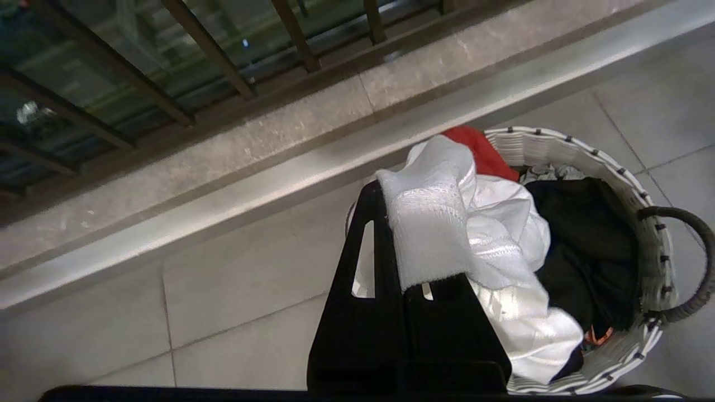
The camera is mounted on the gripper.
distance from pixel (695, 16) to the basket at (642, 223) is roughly 24.7 inches
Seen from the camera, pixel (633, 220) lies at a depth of 18.4 inches.
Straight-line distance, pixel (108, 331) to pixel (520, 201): 42.5 inches.
